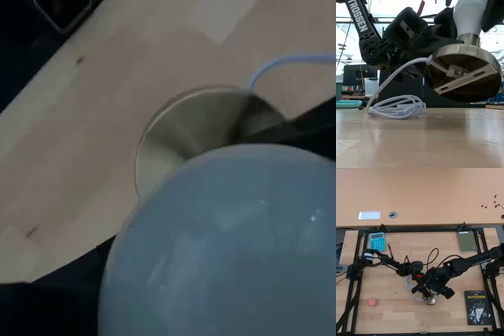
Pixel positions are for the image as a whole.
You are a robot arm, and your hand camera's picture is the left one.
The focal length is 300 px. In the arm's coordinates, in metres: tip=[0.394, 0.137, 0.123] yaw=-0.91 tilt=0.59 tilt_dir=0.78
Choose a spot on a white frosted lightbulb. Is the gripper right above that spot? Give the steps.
White frosted lightbulb: at (271, 244)
Spot straight below the gripper: (236, 220)
Error right in the image ≈ 0.005 m
Error up in the image ≈ -0.008 m
Image right, in the arm's axes = (cos(yaw), sin(yaw)) = (cos(-0.91), sin(-0.91)) = (0.614, -0.790)
Image up, in the arm's axes = (-sin(yaw), cos(yaw)) = (0.790, 0.614)
Move = error right * image right + error up * image up = 0.005 * (0.614, -0.790) + (-0.008) * (0.790, 0.614) = (-0.003, -0.009) m
Target = tip + move = (0.394, 0.137) + (-0.003, -0.009) = (0.391, 0.128) m
Distance to move = sqrt((-0.003)^2 + (-0.009)^2) = 0.009 m
Lined up (within 0.02 m)? 0.009 < 0.02, so yes
